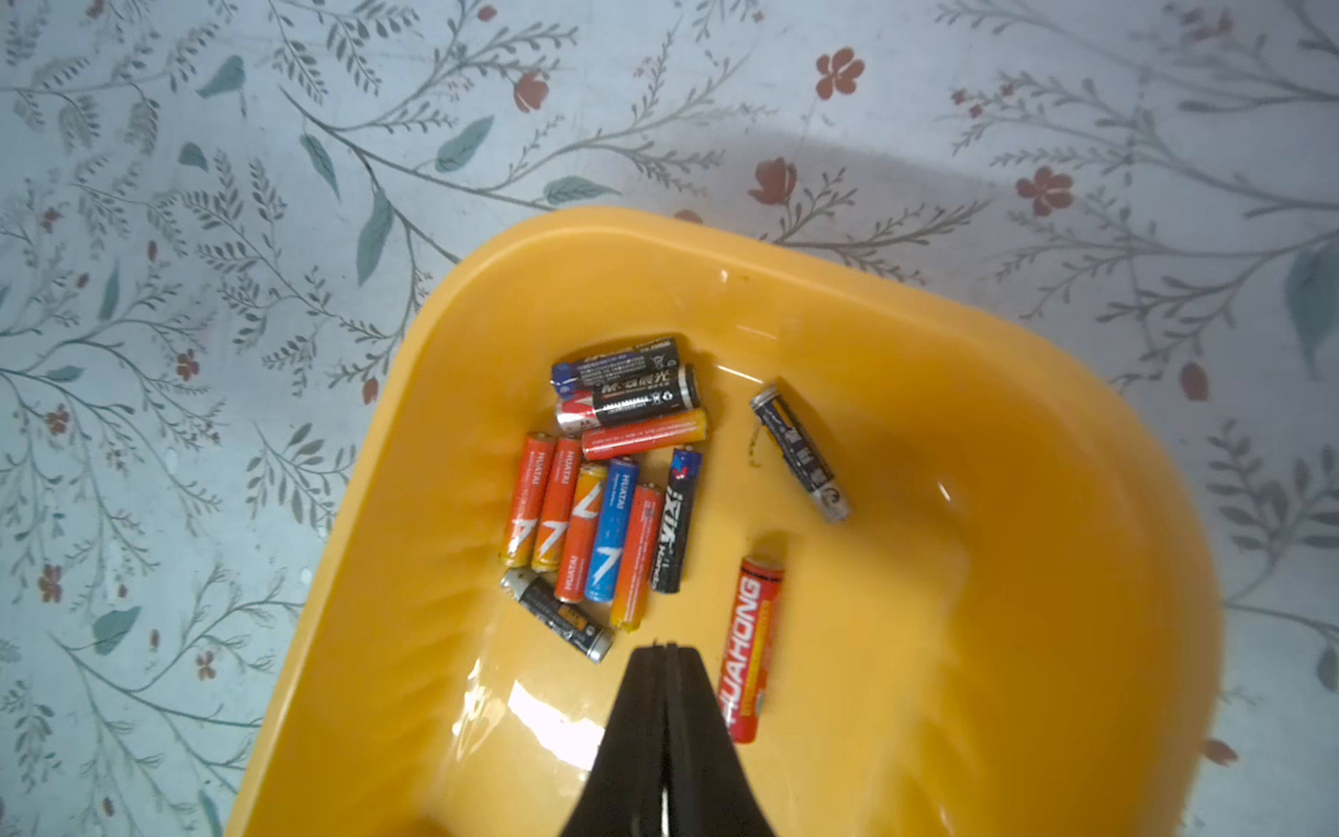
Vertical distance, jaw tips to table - 6.6 cm
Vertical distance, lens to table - 16.3 cm
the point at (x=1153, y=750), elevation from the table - 5.6 cm
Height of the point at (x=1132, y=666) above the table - 5.0 cm
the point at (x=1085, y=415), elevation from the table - 6.3 cm
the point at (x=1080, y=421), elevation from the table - 6.2 cm
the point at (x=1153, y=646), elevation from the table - 5.4 cm
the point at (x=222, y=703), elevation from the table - 0.0 cm
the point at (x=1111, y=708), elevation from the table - 4.7 cm
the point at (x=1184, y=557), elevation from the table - 6.0 cm
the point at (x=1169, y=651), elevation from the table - 5.6 cm
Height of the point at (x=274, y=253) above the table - 0.0 cm
